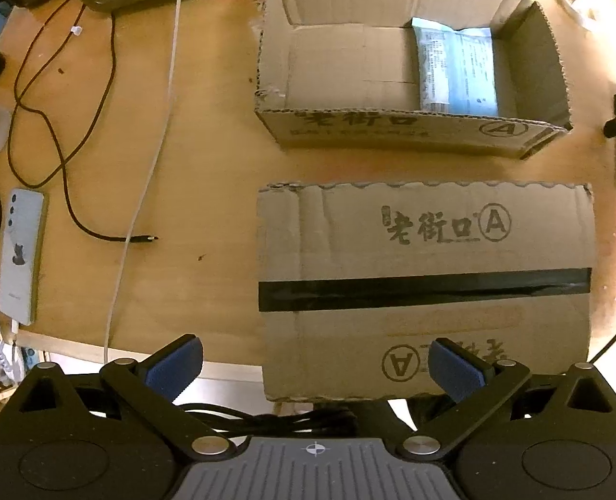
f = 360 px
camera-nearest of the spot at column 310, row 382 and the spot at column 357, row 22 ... the spot at column 310, row 382
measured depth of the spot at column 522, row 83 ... 25.9 centimeters
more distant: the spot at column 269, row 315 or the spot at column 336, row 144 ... the spot at column 336, row 144
